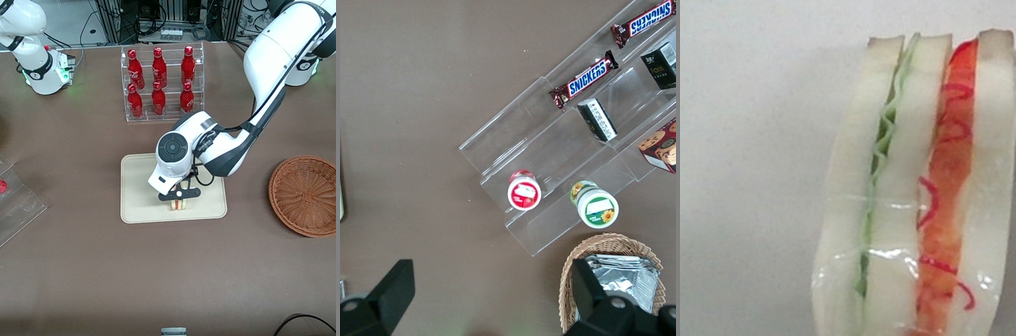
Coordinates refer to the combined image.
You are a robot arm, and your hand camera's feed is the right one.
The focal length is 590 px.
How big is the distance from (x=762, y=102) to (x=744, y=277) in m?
0.07

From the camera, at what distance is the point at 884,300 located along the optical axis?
0.13 metres

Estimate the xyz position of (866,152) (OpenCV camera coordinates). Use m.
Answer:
(0.005, -0.004, 0.155)

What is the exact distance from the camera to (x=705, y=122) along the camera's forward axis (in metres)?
0.24

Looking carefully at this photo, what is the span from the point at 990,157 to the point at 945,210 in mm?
20

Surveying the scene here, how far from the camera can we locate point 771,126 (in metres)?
0.24

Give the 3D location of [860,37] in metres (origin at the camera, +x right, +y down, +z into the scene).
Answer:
(0.005, -0.048, 0.223)

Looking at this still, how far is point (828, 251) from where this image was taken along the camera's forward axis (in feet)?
0.47

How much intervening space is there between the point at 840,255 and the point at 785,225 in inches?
4.19

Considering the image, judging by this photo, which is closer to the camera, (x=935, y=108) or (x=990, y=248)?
(x=990, y=248)

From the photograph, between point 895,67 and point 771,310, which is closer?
point 895,67

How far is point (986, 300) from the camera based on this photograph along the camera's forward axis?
0.438 ft

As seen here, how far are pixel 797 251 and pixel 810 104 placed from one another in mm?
61

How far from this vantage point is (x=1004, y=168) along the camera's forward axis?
14.6 centimetres

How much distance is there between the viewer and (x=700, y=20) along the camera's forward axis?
0.23 m

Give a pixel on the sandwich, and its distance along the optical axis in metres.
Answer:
(917, 260), 0.136 metres

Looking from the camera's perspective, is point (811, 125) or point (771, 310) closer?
point (811, 125)

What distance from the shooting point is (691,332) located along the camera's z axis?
266 millimetres
